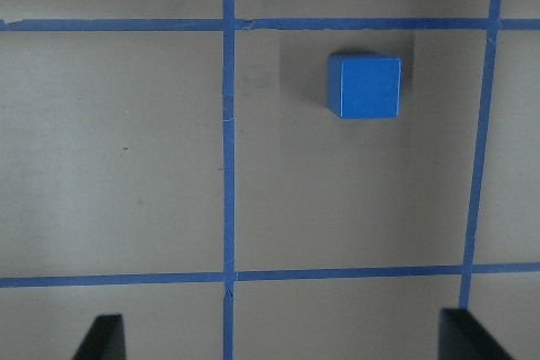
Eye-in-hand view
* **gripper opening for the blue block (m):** 0.059
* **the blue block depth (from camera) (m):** 0.415
